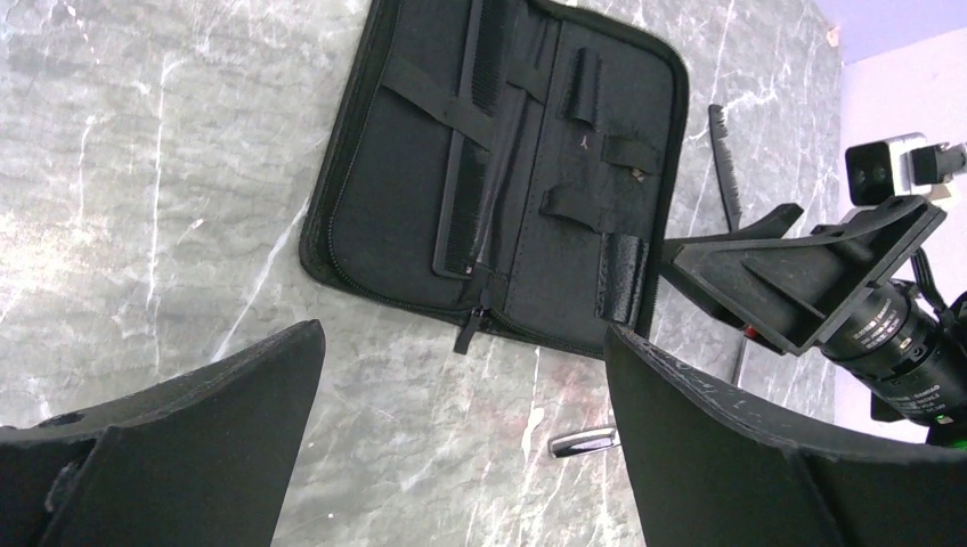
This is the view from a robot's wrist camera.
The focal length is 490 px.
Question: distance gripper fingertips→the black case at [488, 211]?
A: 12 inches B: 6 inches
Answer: B

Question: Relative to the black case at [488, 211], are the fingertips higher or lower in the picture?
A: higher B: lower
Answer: B

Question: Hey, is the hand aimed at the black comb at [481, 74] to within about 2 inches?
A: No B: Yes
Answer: B

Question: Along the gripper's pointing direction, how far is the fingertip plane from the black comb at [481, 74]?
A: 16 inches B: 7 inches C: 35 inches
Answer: B

